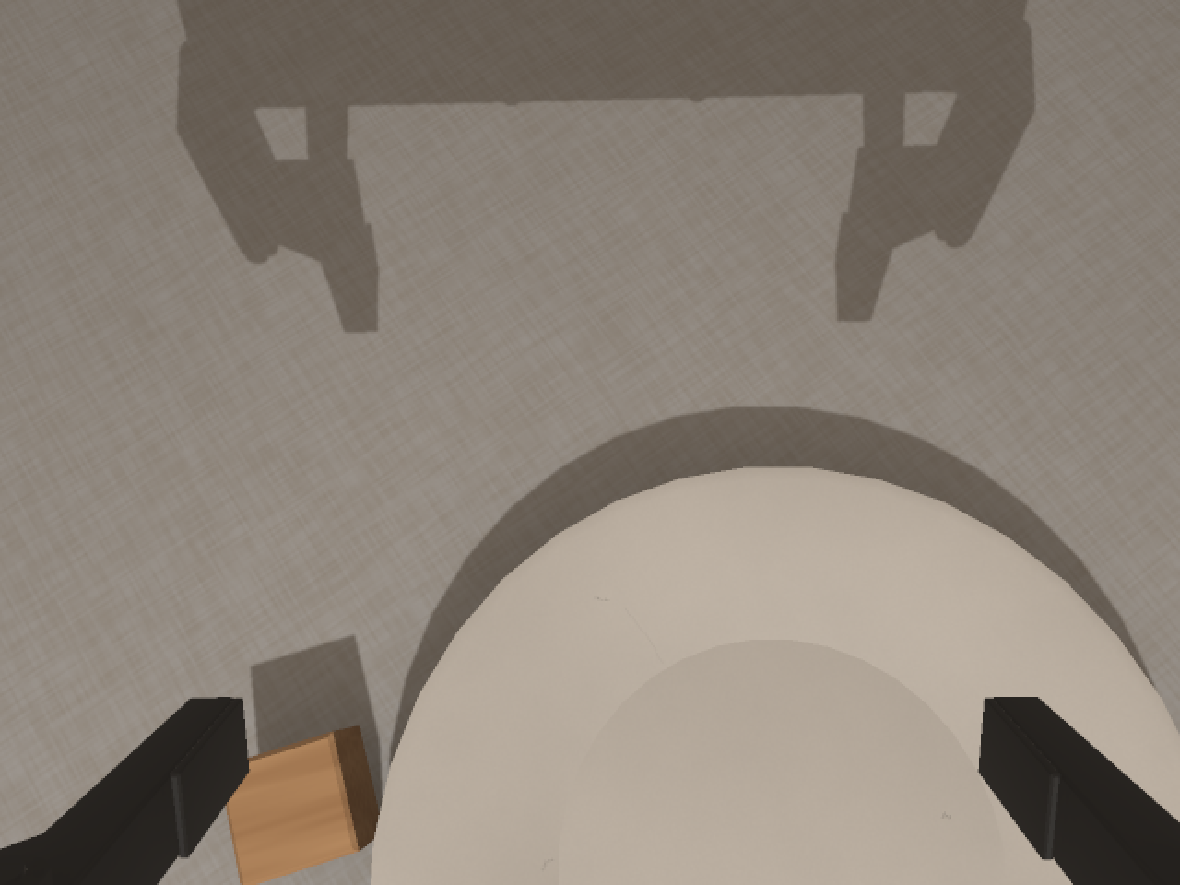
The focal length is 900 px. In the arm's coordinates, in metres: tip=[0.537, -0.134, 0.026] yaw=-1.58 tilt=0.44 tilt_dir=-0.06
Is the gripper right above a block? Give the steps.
Block: pixel (303, 806)
Going straight down, the gripper lands at: (602, 706)
Error right in the picture ≈ -0.065 m
Error up in the picture ≈ -0.019 m
Picture right, in the arm's axes = (cos(yaw), sin(yaw)) = (cos(-1.58), sin(-1.58)) = (-0.009, -1.000)
Picture up, in the arm's axes = (-sin(yaw), cos(yaw)) = (1.000, -0.009)
Move = error right * picture right + error up * picture up = -0.065 * (-0.009, -1.000) + (-0.019) * (1.000, -0.009) = (-0.018, 0.065) m
New position = tip + move = (0.537, -0.134) + (-0.018, 0.065) = (0.519, -0.069) m
Distance to move = sqrt((-0.018)^2 + 0.065^2) = 0.067 m
Lined up (within 0.02 m)? 0.067 >= 0.02, so no
